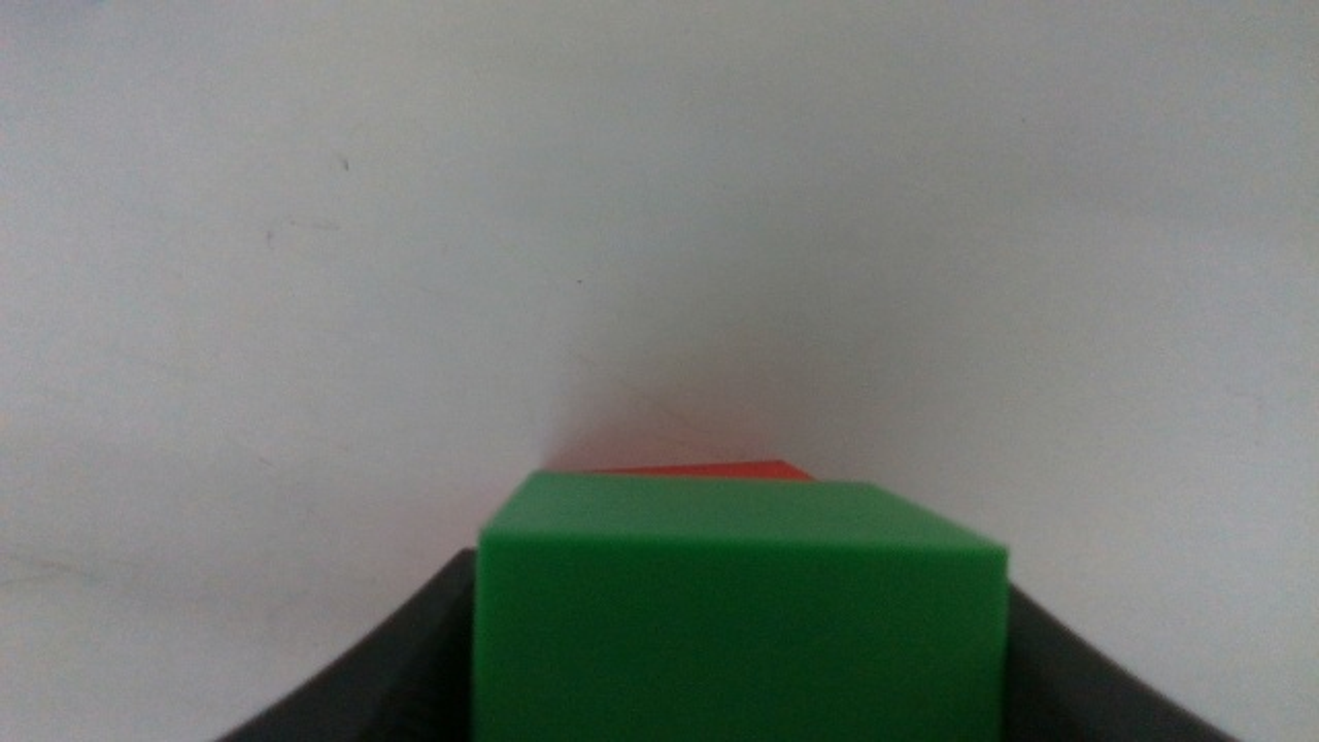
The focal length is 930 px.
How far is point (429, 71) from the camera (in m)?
0.18
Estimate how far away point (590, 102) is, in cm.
18.3
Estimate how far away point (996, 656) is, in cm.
9.3
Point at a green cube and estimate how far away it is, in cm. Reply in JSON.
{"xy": [712, 609], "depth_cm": 9.0}
